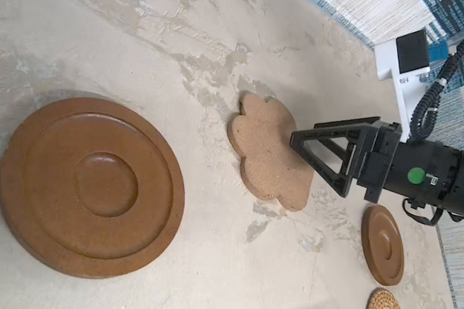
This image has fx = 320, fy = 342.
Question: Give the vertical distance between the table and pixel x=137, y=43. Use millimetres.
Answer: 0 mm

